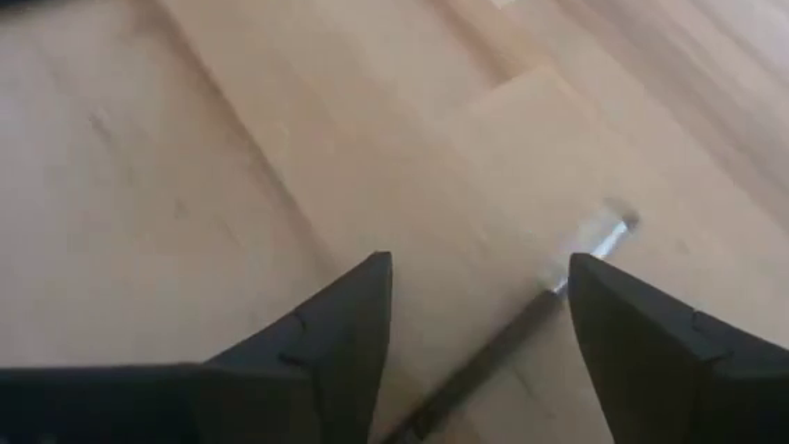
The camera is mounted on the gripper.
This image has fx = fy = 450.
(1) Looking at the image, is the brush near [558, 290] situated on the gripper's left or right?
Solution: right
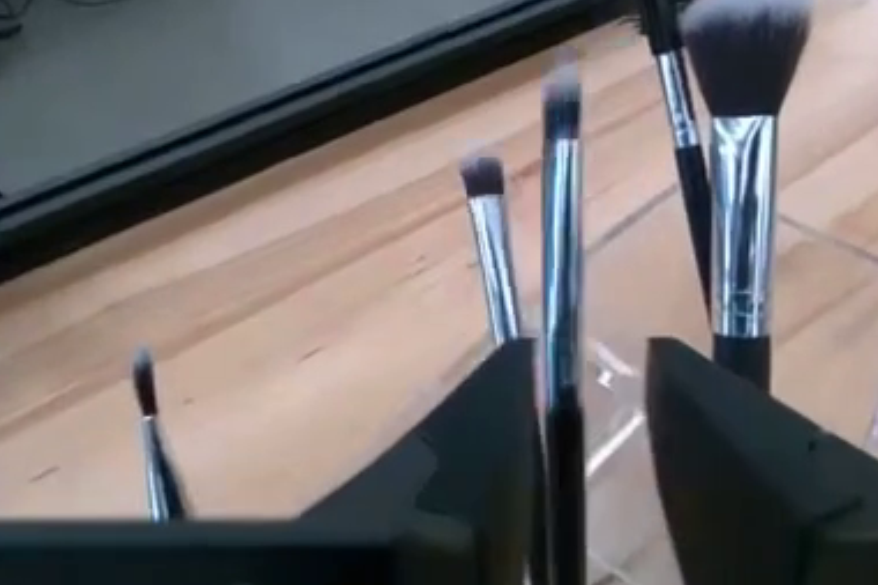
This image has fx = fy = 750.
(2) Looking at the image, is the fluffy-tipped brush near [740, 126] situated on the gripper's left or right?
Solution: right
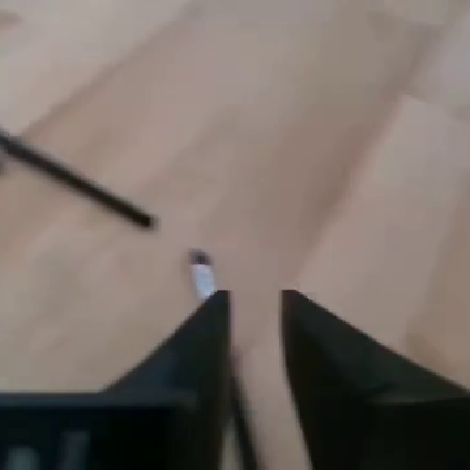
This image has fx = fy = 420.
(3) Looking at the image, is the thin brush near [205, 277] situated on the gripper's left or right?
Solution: left
